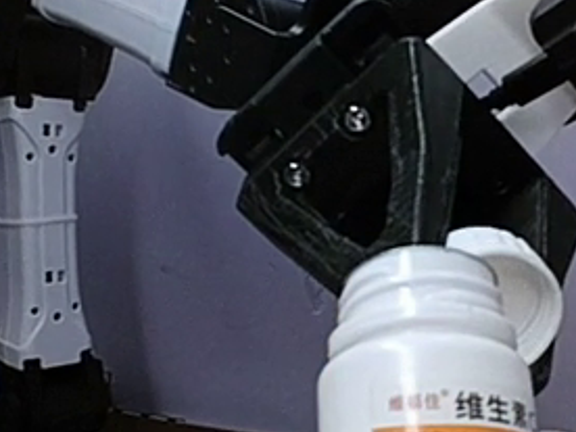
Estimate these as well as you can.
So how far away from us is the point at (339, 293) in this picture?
5.8 in or so.
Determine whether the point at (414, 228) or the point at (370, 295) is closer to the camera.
Closer: the point at (370, 295)
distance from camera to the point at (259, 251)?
29.6 in from the camera.
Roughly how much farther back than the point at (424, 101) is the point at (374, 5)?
The point at (374, 5) sits 1.4 in further back.
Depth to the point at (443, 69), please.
Looks like 6.7 in.
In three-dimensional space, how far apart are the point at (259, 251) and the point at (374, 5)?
It comes to 22.5 in.
